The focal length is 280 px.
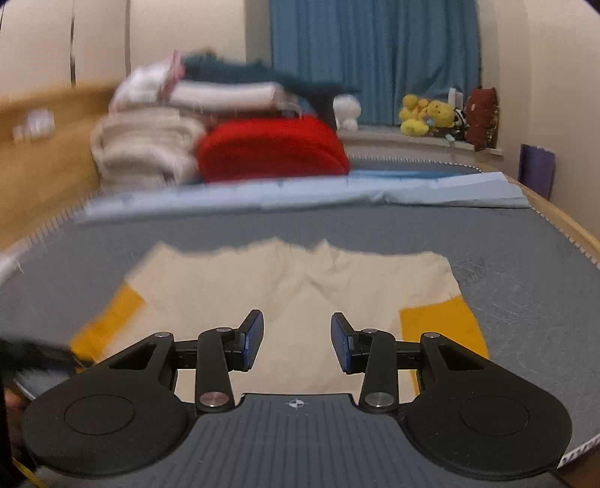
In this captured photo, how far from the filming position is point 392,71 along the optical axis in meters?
1.723

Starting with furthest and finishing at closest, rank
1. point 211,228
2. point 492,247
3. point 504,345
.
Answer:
point 211,228
point 492,247
point 504,345

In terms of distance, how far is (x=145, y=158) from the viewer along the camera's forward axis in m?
0.983

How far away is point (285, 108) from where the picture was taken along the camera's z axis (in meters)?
1.005

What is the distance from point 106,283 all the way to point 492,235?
101.2cm

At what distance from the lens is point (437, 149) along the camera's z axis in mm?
1352

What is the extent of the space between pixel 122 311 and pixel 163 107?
3.112 ft

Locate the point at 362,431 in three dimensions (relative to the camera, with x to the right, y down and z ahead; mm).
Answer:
(13, 36, 47)

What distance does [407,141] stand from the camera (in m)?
1.365

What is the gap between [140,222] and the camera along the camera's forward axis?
875mm

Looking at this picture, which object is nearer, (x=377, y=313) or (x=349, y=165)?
(x=377, y=313)

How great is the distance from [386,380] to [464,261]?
0.604 m

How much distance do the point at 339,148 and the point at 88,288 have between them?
939 millimetres

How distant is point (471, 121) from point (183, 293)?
1.699m

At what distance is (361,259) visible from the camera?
1.875 ft

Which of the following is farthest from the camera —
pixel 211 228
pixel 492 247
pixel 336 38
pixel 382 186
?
pixel 336 38

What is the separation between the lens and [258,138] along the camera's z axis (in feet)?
3.047

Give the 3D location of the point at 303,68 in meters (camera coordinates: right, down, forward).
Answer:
(0.038, -1.388, 1.799)

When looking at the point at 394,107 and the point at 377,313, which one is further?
the point at 394,107

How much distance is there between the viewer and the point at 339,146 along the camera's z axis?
1.012 m

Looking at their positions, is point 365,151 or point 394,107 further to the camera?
point 394,107

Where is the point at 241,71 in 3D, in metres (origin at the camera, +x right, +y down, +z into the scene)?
(-0.248, -0.785, 1.025)

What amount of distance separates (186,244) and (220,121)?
61.0 cm
